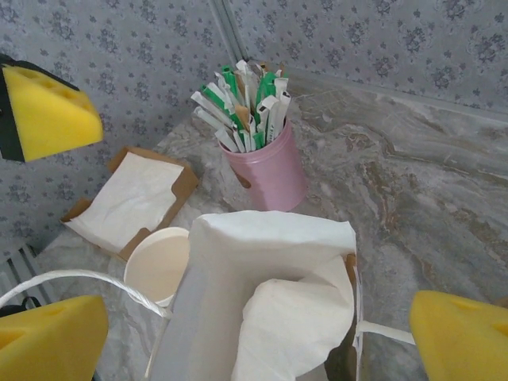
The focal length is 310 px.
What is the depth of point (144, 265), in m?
0.36
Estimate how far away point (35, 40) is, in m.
0.56
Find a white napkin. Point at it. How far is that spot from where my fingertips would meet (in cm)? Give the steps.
Where the fingertips would meet: at (258, 308), depth ~ 9.3 cm
White napkin: at (135, 200), depth ~ 61.6 cm
Forward = object depth - fingertip depth = 61.6 - 9.3 = 52.3 cm
Right of the fingertips ~ -23.9 cm
Down from the fingertips ~ -1.6 cm
Straight-line distance = sqrt(forward**2 + right**2 + down**2) = sqrt(52.3**2 + (-23.9)**2 + (-1.6)**2) = 57.5 cm
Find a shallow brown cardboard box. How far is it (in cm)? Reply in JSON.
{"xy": [186, 182], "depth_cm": 60.6}
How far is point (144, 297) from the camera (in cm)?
18.7
